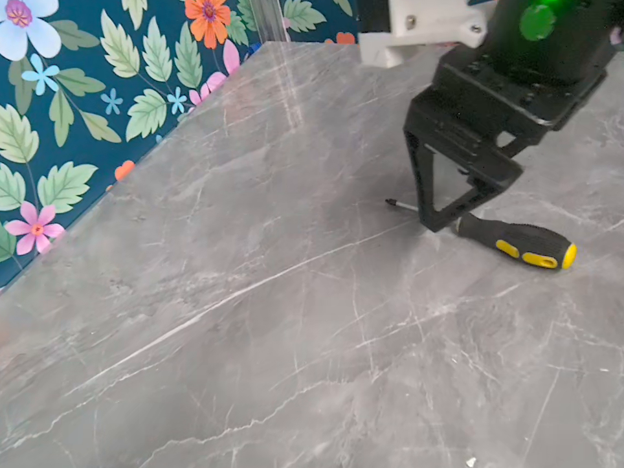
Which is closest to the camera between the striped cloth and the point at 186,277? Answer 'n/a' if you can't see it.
n/a

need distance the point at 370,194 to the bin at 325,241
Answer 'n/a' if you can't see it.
n/a

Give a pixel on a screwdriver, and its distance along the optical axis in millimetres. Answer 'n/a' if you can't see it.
516,242, 318 millimetres

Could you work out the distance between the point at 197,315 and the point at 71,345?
About 120 millimetres, straight-line.

